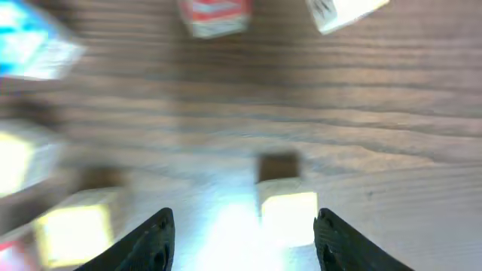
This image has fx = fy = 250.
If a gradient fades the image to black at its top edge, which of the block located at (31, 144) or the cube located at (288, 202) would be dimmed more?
the block
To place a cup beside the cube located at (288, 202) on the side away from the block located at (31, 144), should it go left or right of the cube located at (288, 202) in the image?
right
